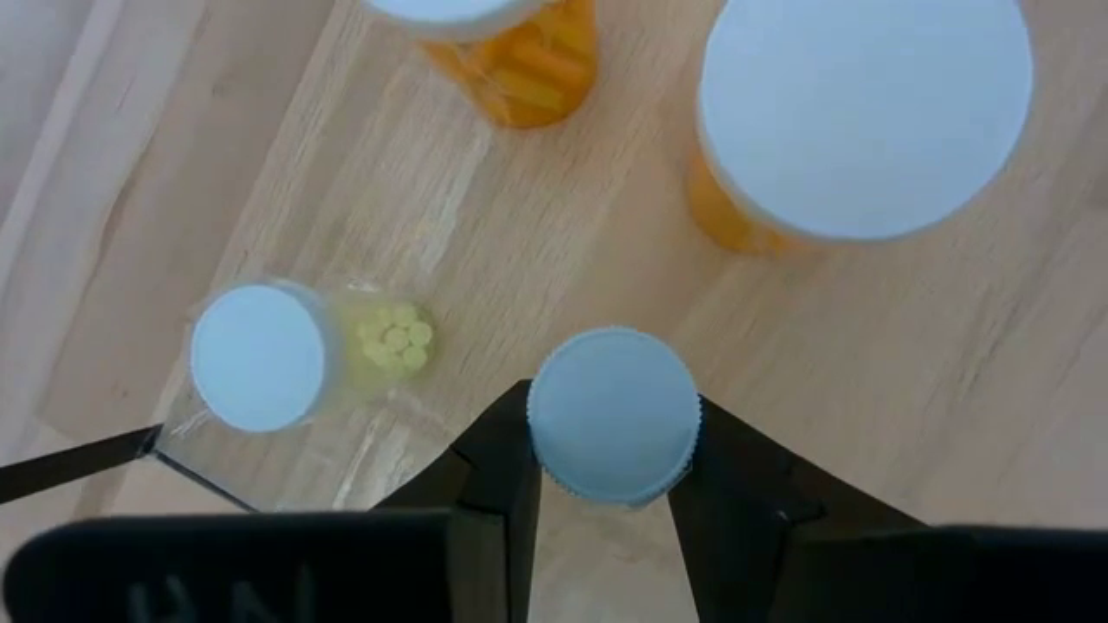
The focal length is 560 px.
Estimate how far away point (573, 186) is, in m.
0.151
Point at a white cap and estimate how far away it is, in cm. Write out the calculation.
Location: (868, 92)
Edge pixels: (700, 120), (1024, 120)
Apparent span = 1024 − 700 = 324 px
Actual span ≈ 4.4 cm
Depth = focal length × actual span ÷ apparent span = 560 × 4.4 ÷ 324 = 7.6 cm
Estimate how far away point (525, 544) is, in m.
0.064
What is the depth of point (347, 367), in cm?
10.6
